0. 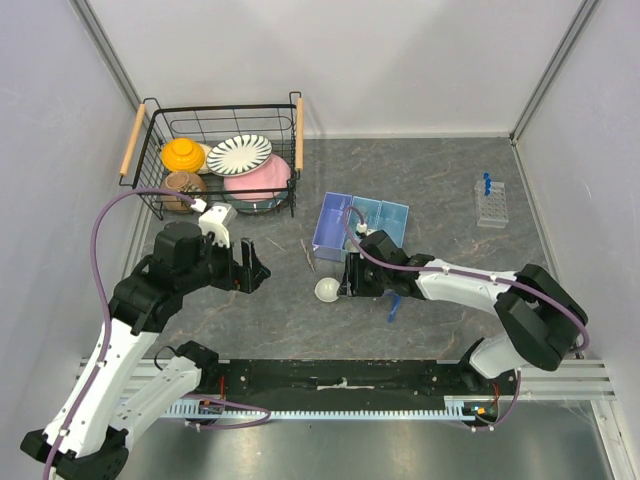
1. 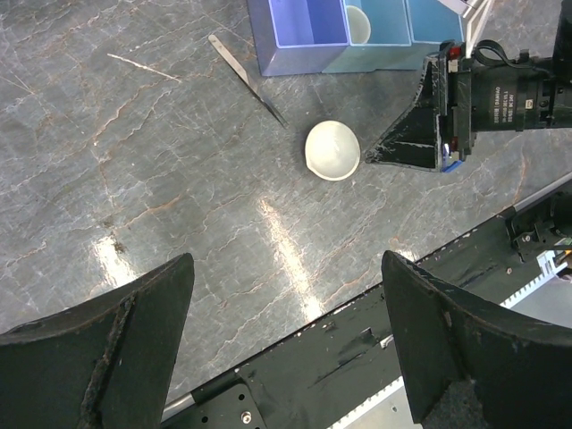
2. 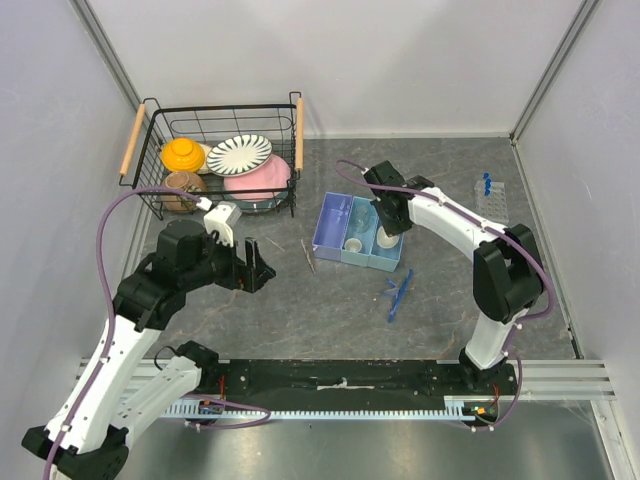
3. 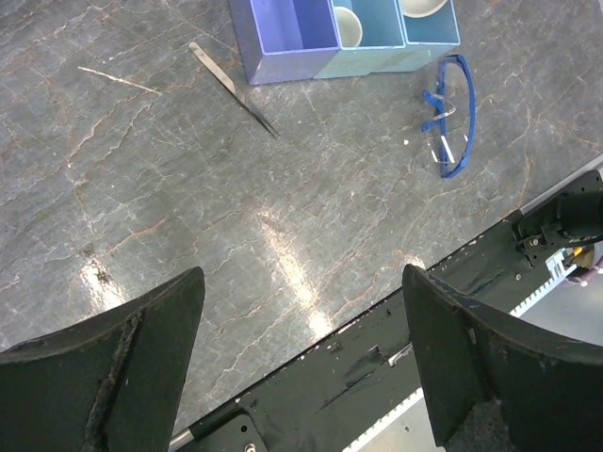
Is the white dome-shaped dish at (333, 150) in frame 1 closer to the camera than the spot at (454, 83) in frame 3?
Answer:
Yes
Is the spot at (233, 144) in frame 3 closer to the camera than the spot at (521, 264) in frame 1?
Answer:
Yes
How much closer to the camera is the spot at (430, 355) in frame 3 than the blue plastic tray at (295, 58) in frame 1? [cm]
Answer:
23.0
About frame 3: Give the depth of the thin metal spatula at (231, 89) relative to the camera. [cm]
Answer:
36.5
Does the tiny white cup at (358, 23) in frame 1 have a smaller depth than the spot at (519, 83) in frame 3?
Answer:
Yes
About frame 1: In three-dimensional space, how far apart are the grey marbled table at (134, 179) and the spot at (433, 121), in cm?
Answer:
28.1
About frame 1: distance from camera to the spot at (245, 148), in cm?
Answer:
37.2
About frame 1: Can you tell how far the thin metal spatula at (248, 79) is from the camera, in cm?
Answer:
37.4
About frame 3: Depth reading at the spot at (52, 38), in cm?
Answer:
31.2
